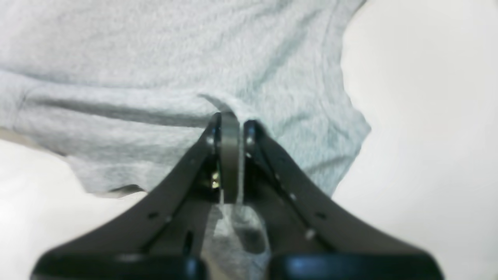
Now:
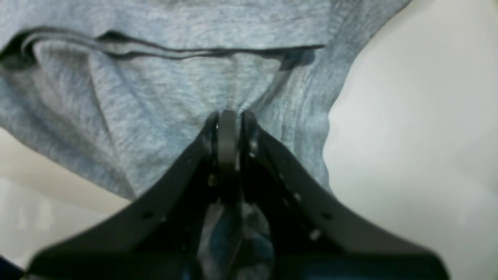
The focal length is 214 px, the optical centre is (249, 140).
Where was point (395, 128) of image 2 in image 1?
hidden
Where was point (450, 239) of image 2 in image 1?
out of view
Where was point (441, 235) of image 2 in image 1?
out of view
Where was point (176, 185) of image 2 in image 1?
on the gripper
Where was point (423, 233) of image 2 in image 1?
out of view
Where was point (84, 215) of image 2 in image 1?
out of view
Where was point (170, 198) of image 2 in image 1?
on the gripper
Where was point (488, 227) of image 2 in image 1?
out of view
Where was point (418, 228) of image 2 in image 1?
out of view
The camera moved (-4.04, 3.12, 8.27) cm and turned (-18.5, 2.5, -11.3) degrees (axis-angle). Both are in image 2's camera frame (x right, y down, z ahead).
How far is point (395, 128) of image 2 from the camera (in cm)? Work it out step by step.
In image 1: hidden, so can't triangulate
Depth ≈ 12.7 cm
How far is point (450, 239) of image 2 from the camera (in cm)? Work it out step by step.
In image 1: out of view, so can't triangulate
Depth ≈ 13.4 cm
